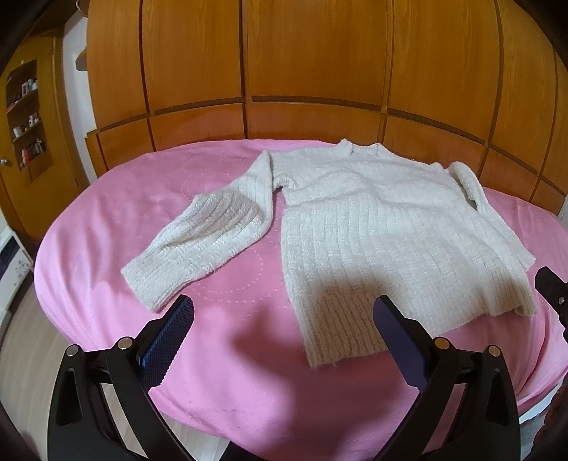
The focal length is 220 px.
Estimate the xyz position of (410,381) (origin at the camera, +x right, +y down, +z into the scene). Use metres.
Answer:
(0.050, 0.057, 0.061)

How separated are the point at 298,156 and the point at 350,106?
241 mm

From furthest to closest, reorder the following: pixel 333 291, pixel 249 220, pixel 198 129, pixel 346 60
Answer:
1. pixel 198 129
2. pixel 346 60
3. pixel 249 220
4. pixel 333 291

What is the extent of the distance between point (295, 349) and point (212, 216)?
0.181 m

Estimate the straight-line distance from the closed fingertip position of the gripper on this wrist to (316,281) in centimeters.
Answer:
10.2

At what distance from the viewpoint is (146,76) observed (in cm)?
42.1

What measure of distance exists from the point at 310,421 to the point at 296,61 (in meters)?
0.664

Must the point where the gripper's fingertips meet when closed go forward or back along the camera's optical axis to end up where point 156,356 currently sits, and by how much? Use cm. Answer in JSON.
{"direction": "back", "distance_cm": 6.5}

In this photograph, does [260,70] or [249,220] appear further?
[260,70]

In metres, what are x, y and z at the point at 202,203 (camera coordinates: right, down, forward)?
(-0.098, -0.039, 0.248)

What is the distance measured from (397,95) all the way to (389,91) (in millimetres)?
23

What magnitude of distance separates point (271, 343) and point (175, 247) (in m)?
0.170

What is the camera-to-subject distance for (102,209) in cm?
33.8

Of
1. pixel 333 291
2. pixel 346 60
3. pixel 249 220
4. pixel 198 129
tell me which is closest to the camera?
pixel 333 291

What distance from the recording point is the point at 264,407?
138 mm

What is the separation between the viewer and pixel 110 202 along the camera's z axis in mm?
355

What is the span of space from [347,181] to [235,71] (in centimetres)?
42.3

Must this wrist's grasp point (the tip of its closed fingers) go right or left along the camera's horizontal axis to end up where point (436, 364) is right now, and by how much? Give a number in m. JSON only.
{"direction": "right", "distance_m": 0.053}

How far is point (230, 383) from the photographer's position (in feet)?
0.500

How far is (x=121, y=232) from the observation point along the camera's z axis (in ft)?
0.938

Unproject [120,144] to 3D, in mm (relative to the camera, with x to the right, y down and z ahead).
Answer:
(-580, -323, 563)

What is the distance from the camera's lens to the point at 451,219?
28.9cm

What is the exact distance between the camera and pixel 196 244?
0.885 feet

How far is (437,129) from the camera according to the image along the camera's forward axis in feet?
1.510

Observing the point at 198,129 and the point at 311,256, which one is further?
the point at 198,129

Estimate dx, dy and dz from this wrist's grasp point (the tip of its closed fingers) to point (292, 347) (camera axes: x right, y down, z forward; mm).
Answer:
(7, 65, 48)
